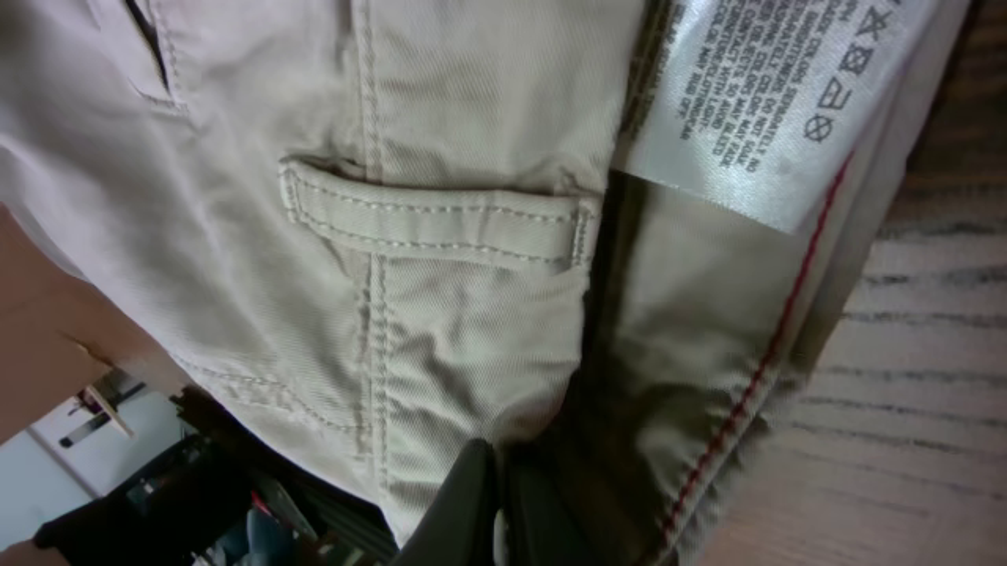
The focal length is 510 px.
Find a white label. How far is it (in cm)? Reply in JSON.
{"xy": [763, 73], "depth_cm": 6.9}
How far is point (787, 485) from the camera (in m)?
0.12
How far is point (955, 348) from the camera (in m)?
0.09
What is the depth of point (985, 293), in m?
0.08
